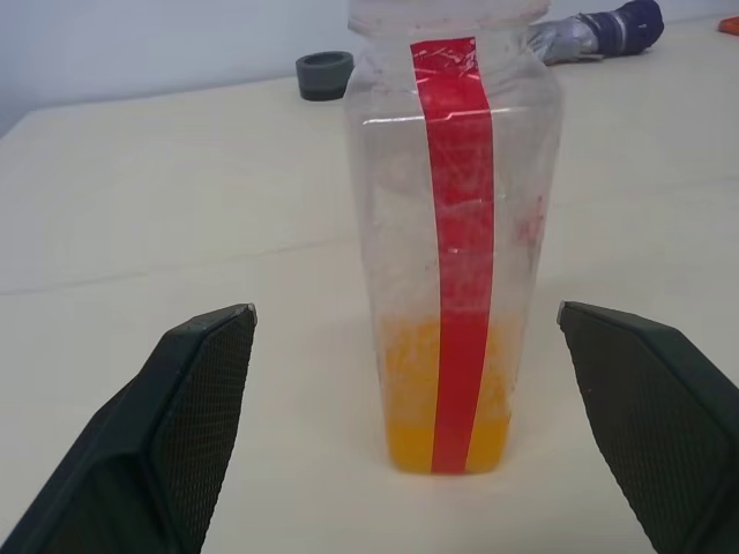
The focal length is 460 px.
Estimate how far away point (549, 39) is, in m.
0.466
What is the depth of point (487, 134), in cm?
9.3
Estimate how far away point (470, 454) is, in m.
0.148
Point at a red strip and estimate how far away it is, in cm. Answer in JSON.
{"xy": [455, 104], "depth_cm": 9.3}
